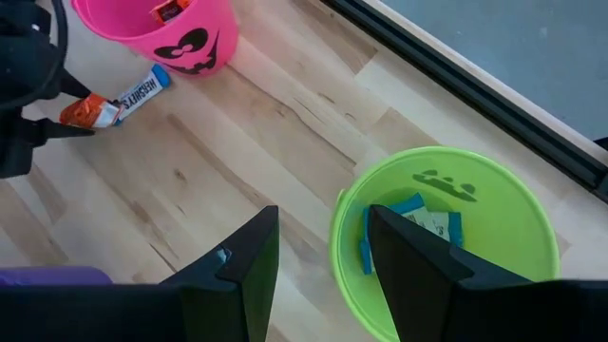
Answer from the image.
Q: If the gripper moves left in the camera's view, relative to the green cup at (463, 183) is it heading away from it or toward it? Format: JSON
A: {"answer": "away from it"}
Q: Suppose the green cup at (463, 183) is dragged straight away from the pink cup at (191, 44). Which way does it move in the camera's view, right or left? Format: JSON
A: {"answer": "right"}
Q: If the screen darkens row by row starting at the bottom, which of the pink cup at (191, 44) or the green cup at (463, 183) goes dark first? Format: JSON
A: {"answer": "the green cup"}
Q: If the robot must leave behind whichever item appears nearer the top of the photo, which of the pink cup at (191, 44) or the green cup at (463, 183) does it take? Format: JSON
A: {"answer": "the green cup"}
